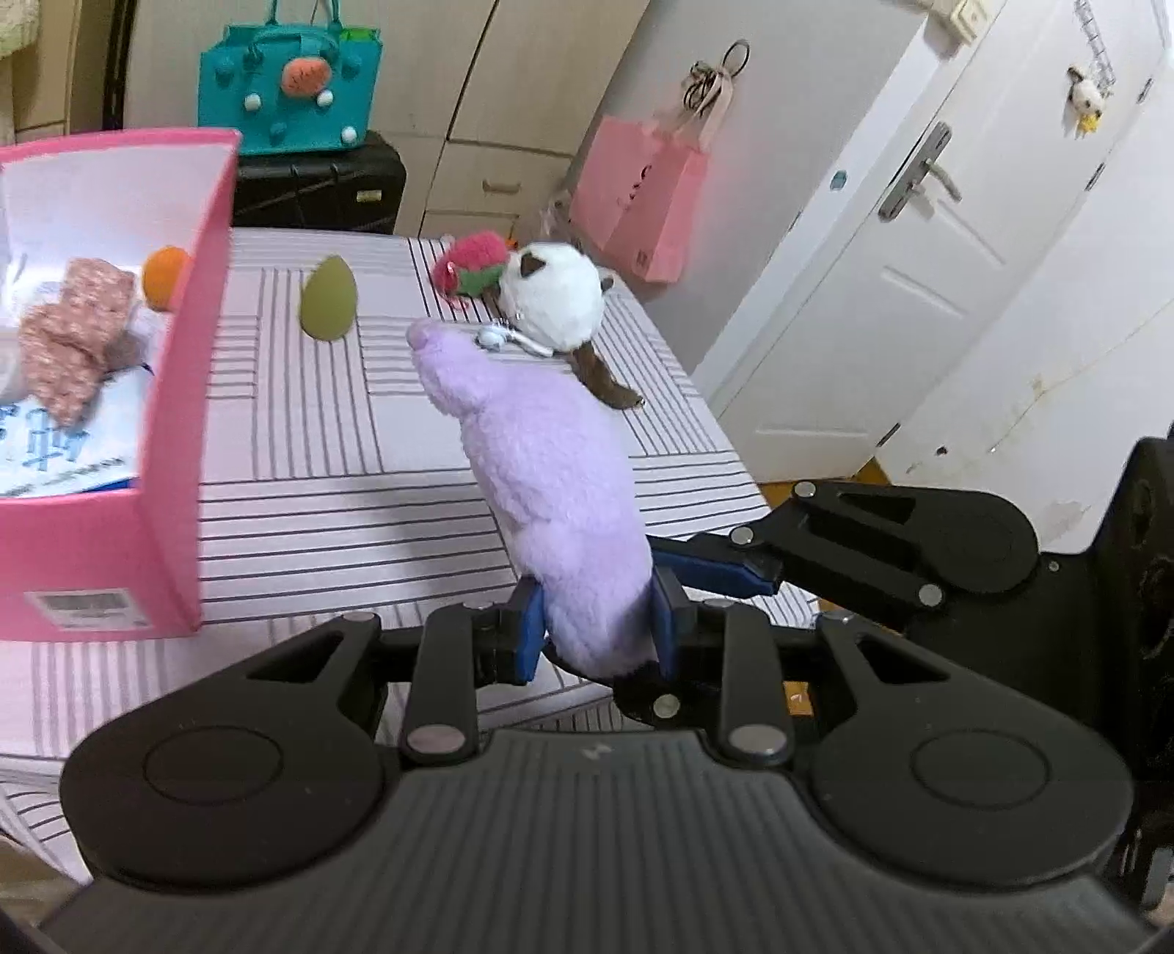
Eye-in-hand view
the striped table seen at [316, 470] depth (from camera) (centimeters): 25.7
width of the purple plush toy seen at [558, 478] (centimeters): 4.2
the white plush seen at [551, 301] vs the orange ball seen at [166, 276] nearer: orange ball
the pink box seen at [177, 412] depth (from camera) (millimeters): 161
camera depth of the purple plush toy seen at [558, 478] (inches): 5.7
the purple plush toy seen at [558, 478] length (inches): 3.8
